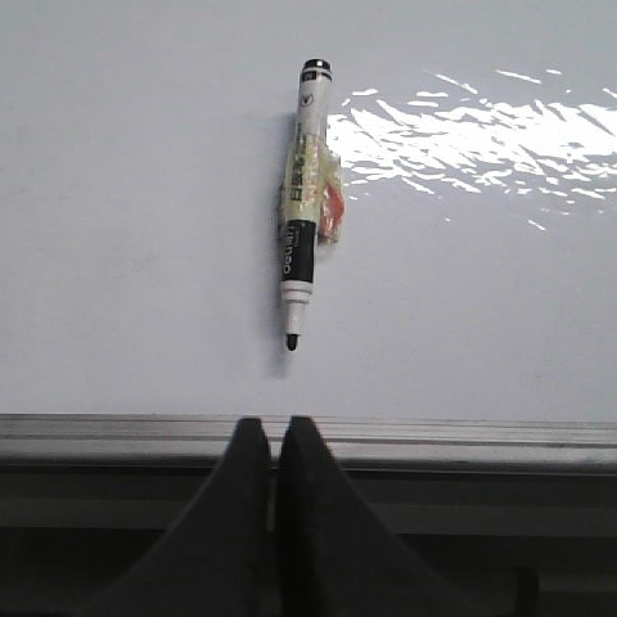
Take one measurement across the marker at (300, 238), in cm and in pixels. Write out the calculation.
True size: about 13.5 cm
Edges: (292, 350), (313, 59)
Size in the image = sqrt((313 - 292)^2 + (350 - 59)^2) = 292 px
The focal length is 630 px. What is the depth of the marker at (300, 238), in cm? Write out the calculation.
Depth = focal length * true size / size in the image = 630 * 13.5 / 292 = 29.1 cm
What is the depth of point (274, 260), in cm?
29.9
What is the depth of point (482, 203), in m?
0.308
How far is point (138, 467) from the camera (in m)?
0.270
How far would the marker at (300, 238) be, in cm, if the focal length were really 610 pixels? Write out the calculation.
Depth = focal length * true size / size in the image = 610 * 13.5 / 292 = 28.2 cm
